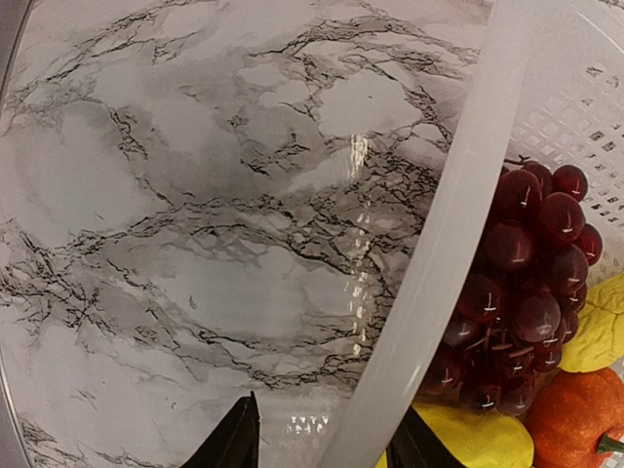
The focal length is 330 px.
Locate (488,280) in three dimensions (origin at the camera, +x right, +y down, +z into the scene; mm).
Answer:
(68, 16, 119)

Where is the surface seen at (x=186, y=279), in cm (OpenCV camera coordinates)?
(-7.0, 2.1, 16.6)

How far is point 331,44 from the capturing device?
0.551ft

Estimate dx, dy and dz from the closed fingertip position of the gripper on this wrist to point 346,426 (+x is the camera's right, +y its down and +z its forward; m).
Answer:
(0.006, -0.008, -0.022)

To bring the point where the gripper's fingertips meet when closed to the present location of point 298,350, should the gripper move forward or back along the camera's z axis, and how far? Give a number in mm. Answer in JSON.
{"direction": "forward", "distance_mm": 77}

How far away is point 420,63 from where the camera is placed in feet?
0.561

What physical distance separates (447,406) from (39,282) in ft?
0.810

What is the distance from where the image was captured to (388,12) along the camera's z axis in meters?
0.169

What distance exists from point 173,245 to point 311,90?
11.3cm

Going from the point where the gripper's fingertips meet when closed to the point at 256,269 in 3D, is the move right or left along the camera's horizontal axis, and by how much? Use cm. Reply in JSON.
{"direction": "left", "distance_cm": 3.3}

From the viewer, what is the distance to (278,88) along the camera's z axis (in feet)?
0.548

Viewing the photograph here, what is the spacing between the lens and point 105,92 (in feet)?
0.528

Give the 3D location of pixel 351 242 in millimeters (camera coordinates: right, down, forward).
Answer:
(17, 1, 170)

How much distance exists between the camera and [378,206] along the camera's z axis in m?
0.171

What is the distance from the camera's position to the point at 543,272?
11.7 cm

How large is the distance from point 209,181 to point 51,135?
0.123m

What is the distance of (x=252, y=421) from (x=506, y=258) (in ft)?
0.361

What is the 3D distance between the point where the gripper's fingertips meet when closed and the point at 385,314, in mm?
88

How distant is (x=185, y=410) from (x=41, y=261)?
0.133 meters

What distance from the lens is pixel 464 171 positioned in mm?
72

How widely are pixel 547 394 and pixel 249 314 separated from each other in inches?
6.84

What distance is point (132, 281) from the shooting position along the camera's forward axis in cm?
16.4
